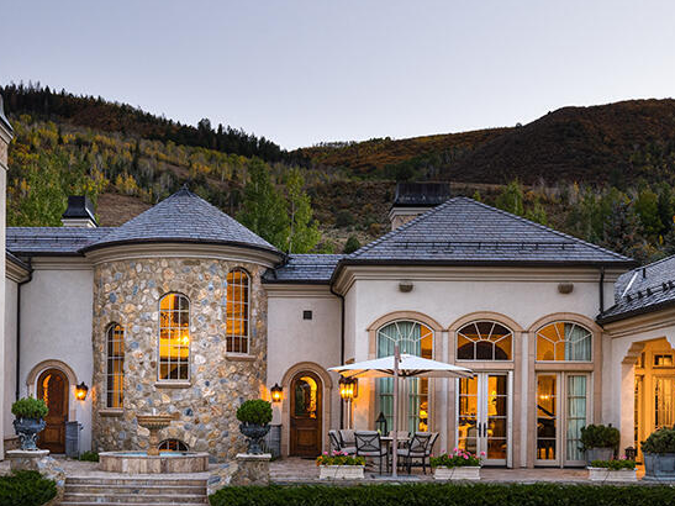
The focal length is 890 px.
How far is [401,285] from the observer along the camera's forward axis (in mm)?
18962

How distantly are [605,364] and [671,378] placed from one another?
56.8 inches

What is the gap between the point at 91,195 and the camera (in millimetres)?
46195

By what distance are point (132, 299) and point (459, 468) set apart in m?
8.41

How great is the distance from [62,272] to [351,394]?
7.80 metres

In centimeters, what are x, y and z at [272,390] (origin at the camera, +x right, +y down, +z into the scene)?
(-156, 327, 2101)

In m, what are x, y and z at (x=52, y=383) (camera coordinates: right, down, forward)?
(-6.87, 3.14, 21.13)

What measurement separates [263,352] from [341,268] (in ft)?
10.4

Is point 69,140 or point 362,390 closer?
point 362,390

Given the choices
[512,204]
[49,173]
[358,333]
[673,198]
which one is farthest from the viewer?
[673,198]

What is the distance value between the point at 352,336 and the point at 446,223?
3.34 metres

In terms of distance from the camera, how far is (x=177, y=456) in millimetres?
16536

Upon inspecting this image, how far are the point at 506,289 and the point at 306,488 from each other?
719 centimetres

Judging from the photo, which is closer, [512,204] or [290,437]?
[290,437]

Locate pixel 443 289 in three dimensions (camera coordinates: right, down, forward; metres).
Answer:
(2.26, 0.79, 19.16)

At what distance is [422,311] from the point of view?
19.1 meters

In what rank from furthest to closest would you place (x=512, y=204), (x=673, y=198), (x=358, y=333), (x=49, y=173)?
1. (x=673, y=198)
2. (x=512, y=204)
3. (x=49, y=173)
4. (x=358, y=333)

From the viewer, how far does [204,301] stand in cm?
1985

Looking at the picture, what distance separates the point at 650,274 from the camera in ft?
66.2

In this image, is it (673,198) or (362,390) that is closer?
(362,390)

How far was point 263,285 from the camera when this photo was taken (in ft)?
69.3

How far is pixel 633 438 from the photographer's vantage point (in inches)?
738

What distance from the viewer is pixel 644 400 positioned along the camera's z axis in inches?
798
